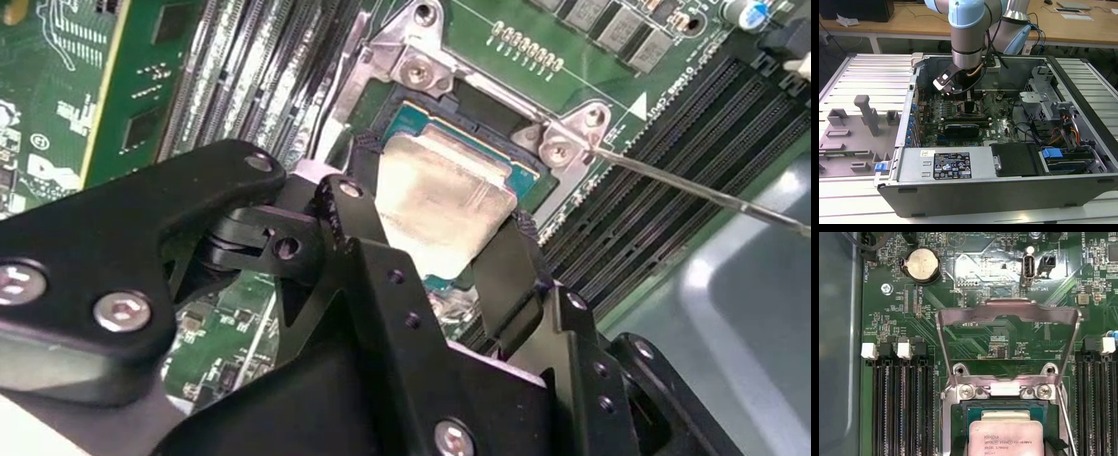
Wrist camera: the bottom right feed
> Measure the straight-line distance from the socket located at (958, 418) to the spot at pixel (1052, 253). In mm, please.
119
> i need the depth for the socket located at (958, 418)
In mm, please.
162
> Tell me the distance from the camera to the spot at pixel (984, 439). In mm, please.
154
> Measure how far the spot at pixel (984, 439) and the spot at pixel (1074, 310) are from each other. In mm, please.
96
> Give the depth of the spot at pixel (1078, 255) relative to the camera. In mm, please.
164
